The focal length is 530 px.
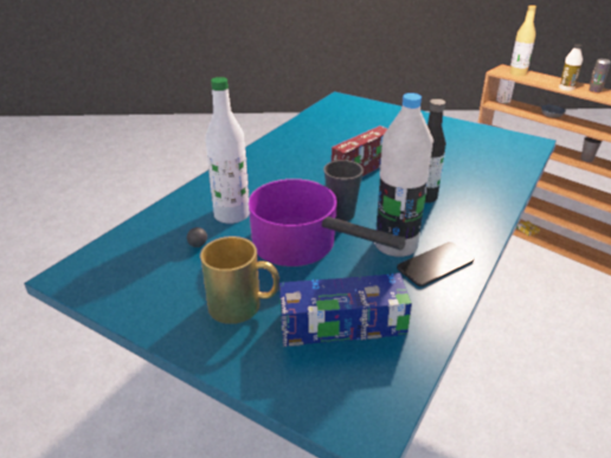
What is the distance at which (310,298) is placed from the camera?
0.831m

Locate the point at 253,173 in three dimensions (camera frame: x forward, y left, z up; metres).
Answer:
(1.305, 0.126, 0.138)

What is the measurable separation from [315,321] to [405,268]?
0.249 meters

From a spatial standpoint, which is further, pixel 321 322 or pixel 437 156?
pixel 437 156

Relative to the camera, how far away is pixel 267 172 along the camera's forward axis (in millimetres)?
1309

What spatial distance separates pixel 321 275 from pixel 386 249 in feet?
0.473

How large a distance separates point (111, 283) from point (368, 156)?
0.649 m

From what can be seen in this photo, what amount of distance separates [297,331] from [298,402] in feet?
0.364

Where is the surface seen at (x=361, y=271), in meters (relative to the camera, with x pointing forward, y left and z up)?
(0.993, -0.107, -0.080)

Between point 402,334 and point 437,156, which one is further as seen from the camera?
point 437,156

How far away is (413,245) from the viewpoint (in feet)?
3.366

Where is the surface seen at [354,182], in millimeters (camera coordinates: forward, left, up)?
(1068, -101, 94)

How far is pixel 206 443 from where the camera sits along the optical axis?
176.6 centimetres

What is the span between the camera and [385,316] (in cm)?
83.1

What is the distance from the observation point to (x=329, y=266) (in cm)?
100.5

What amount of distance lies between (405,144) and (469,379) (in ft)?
4.411

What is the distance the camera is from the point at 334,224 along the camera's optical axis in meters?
0.952

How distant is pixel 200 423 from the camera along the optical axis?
1.828 meters

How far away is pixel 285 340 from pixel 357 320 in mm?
116

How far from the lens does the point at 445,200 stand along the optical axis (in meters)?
1.196
